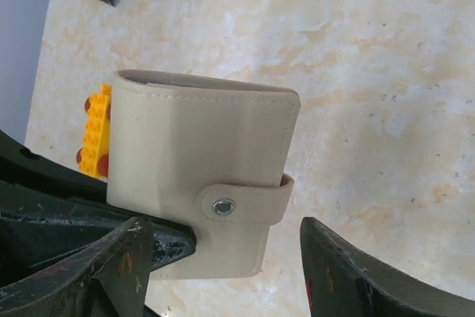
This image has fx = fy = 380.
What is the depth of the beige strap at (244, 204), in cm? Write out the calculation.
Real span ≈ 4.0 cm
Endpoints: (201, 210), (289, 198)
Span in the image = √((289 − 201)² + (210 − 198)²) = 89 px
Distance = focal length × real span / span in the image = 380 × 4.0 / 89 = 17.1 cm
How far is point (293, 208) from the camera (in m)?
0.315
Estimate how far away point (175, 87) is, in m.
0.137
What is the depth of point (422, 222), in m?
0.256
